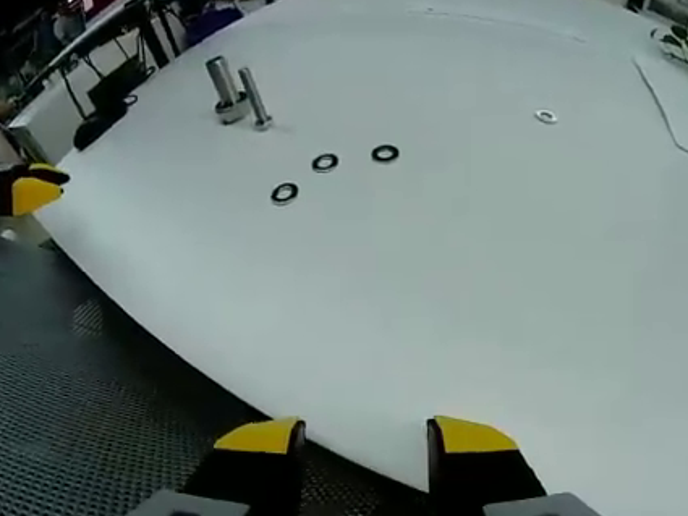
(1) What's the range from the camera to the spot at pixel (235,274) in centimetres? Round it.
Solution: 20 centimeters
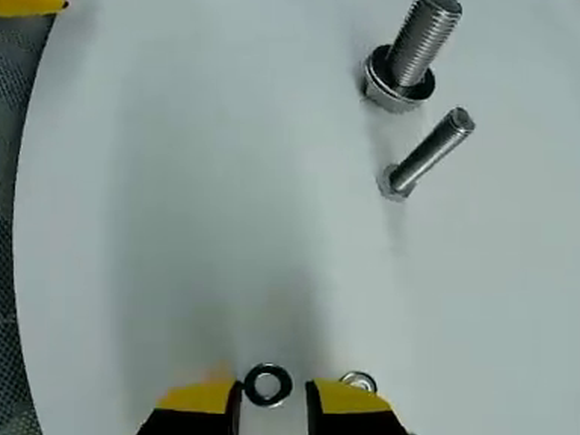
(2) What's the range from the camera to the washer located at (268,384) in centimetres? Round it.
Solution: 12 centimeters
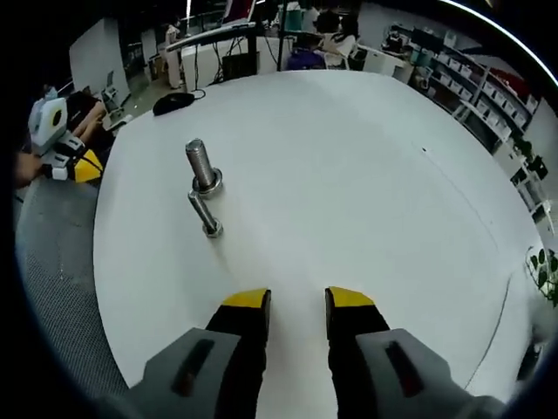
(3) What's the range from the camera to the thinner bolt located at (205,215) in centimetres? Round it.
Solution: 15 centimeters
